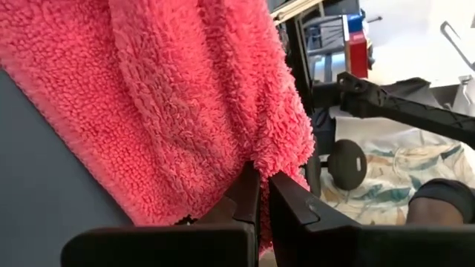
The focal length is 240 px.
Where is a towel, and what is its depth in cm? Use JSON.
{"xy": [154, 77], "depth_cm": 9.1}
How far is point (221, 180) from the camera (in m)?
0.106
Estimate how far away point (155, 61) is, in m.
0.088
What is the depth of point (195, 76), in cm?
9.2
